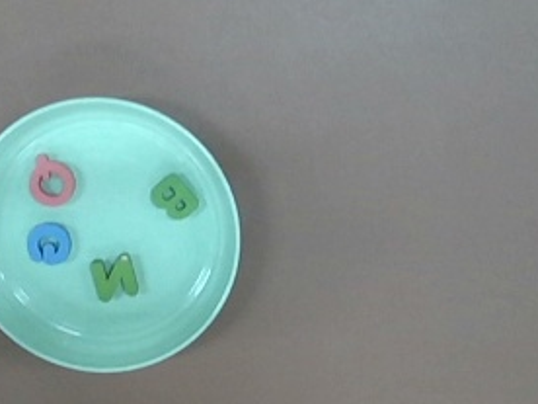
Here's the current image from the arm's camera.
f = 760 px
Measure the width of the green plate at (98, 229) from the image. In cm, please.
19.8 centimeters

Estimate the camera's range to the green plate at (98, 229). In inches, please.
21.8 inches

